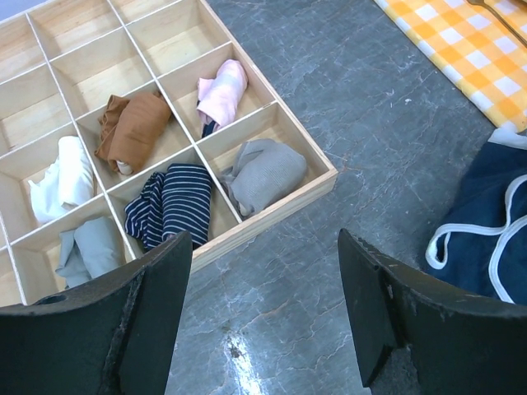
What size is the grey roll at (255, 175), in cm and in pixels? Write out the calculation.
Real span: about 8.6 cm
Opposite edges: (228, 192), (295, 150)
Span in pixels = sqrt((295 - 228)^2 + (192 - 150)^2) = 79 px
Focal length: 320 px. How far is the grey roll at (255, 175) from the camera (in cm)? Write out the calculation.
Distance = focal length * real span / span in pixels = 320 * 8.6 / 79 = 34.8 cm
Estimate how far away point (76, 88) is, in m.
0.451
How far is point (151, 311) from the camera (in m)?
0.098
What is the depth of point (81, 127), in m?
0.384
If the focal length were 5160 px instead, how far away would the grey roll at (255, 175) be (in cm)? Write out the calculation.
Distance = focal length * real span / span in pixels = 5160 * 8.6 / 79 = 561.7 cm
